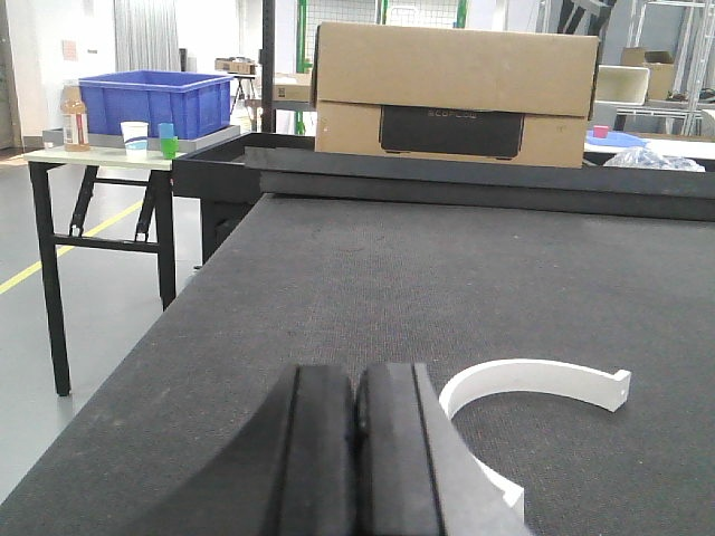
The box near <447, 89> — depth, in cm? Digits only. 93.6
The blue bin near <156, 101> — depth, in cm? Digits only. 150.8
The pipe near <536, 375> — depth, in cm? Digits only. 42.4
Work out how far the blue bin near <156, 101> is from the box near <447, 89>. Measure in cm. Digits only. 90.0
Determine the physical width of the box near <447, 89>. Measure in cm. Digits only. 21.2
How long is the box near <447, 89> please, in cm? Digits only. 47.2
